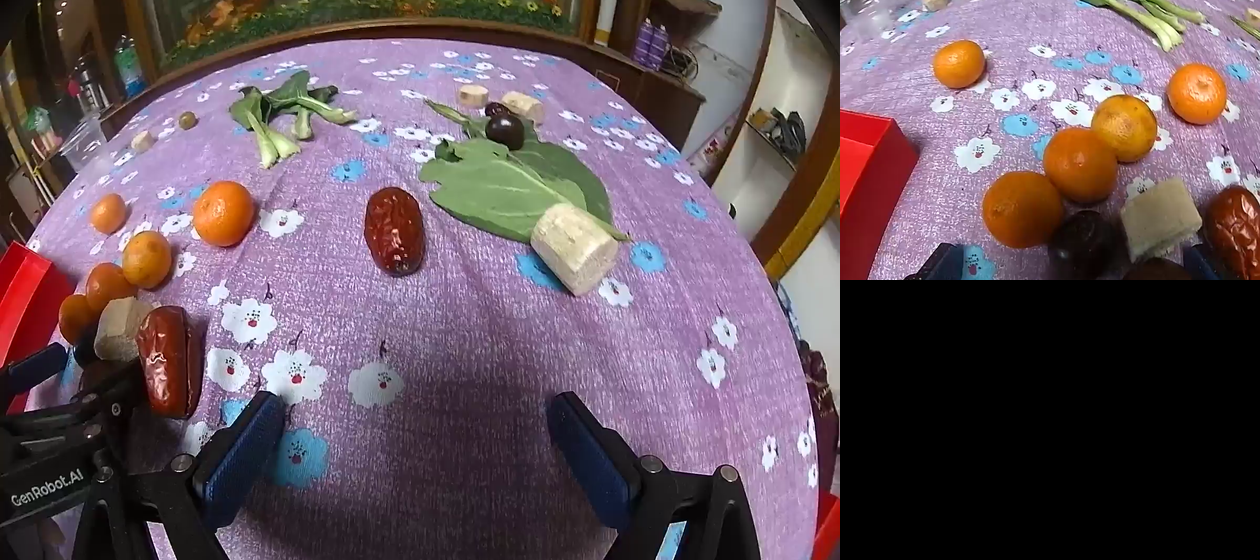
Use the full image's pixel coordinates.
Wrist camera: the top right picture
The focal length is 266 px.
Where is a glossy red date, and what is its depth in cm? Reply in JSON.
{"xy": [1239, 234], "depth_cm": 9.0}
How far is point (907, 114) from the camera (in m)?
0.155
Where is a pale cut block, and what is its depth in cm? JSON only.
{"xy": [1161, 219], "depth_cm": 9.2}
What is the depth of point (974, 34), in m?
0.205
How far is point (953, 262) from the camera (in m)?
0.098
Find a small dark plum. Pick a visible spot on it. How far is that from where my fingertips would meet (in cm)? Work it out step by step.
Where the fingertips would meet: at (1073, 237), depth ~ 13.1 cm
Small dark plum: at (1085, 244), depth ~ 9.5 cm
Forward = object depth - fingertip depth = 9.5 - 13.1 = -3.6 cm
Right of the fingertips ~ 0.5 cm
Down from the fingertips ~ -0.7 cm
Straight-line distance = sqrt(forward**2 + right**2 + down**2) = sqrt((-3.6)**2 + 0.5**2 + (-0.7)**2) = 3.7 cm
